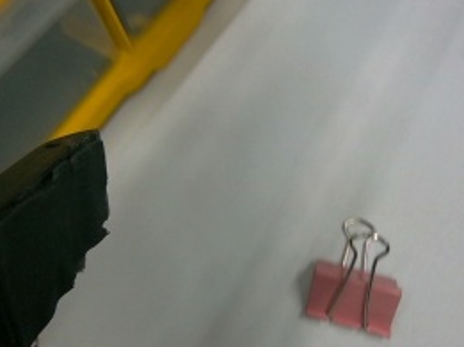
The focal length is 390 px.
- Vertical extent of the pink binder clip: 0.022 metres
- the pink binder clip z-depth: 0.186 metres
